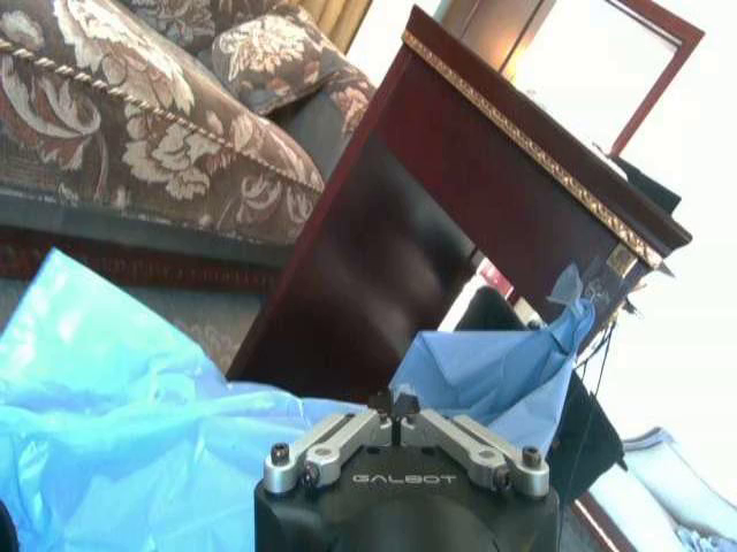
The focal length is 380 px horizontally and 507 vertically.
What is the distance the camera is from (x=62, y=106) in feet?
1.887

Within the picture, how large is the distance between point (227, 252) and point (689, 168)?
263.0cm

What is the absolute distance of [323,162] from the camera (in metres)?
1.258

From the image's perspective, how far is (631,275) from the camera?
0.470 metres

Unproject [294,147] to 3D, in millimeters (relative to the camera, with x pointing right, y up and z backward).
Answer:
(-239, 294, -1118)

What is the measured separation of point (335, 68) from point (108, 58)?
0.795 m

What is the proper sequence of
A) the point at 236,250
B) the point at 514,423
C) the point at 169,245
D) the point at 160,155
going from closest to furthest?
the point at 514,423, the point at 160,155, the point at 169,245, the point at 236,250

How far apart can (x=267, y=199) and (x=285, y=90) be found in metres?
0.353

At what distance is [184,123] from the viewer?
0.745 metres

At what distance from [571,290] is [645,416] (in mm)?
2521

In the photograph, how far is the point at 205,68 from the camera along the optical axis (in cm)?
123.9

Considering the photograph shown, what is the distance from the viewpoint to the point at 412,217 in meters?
0.917

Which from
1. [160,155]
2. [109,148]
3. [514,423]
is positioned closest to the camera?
[514,423]

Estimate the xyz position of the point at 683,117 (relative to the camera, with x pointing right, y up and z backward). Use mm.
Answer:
(1858, 728, -2249)

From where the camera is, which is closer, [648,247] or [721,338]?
[648,247]

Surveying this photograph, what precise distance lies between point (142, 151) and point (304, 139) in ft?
2.157

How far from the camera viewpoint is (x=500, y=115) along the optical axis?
569 mm

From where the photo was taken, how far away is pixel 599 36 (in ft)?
8.265

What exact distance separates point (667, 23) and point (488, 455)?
303.1 cm

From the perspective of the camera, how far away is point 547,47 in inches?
106.30

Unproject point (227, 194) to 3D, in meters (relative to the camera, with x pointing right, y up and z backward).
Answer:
(-0.345, 0.149, -0.879)

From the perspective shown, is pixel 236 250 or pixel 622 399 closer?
pixel 236 250

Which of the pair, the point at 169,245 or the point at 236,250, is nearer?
the point at 169,245
